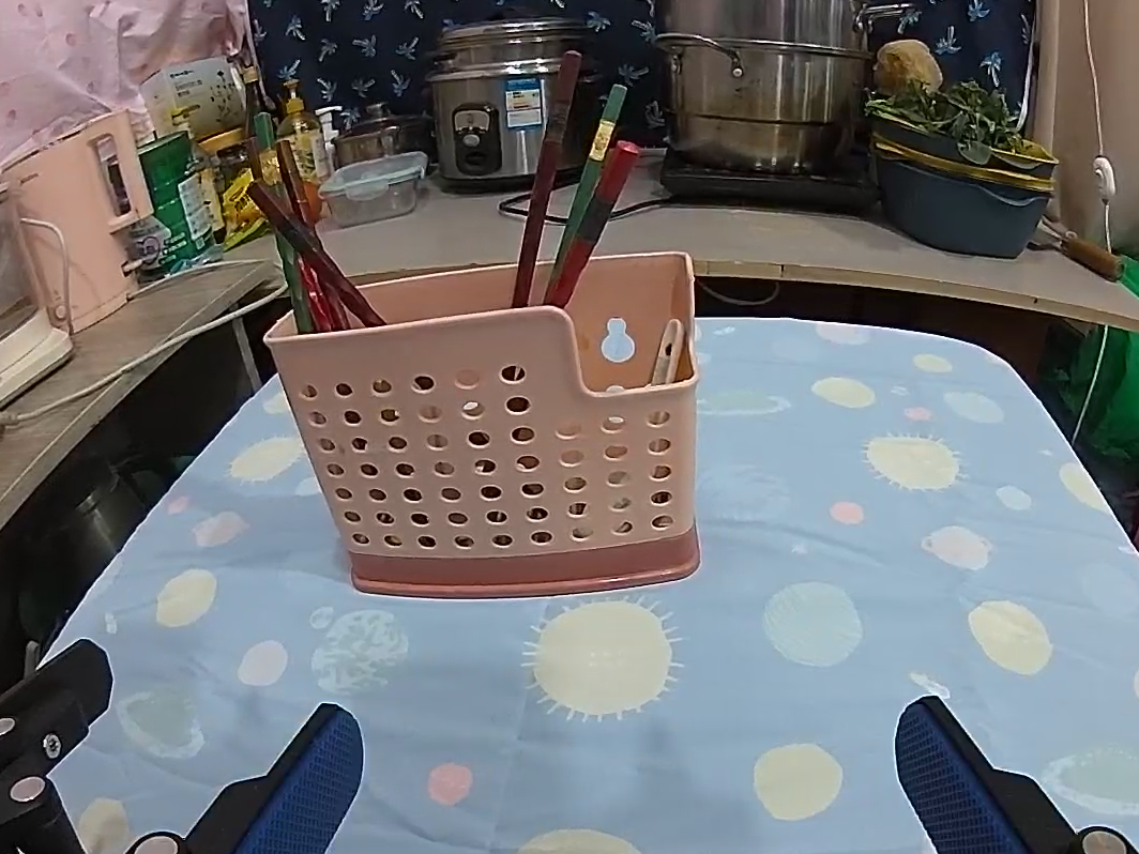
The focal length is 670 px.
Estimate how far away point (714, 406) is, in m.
0.452
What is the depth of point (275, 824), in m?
0.072
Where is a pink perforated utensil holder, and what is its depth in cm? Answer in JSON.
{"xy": [486, 447], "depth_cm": 27.6}
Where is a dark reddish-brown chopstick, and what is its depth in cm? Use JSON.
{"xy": [623, 157], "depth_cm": 18.8}
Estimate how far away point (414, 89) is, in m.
1.010
